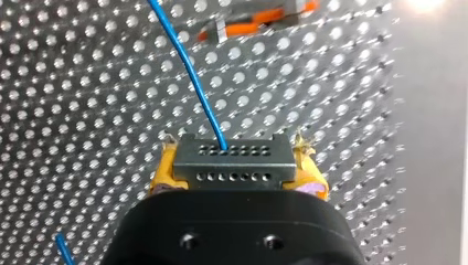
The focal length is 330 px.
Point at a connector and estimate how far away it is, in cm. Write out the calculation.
Location: (235, 168)
Endpoints: (174, 161), (294, 161)
Apparent size = 294 - 174 = 120 px
Physical size ≈ 4.2 cm
Depth = focal length × physical size / apparent size = 330 × 4.2 / 120 = 11.6 cm
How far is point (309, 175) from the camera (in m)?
0.120
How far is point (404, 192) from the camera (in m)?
0.287
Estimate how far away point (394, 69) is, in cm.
25.5
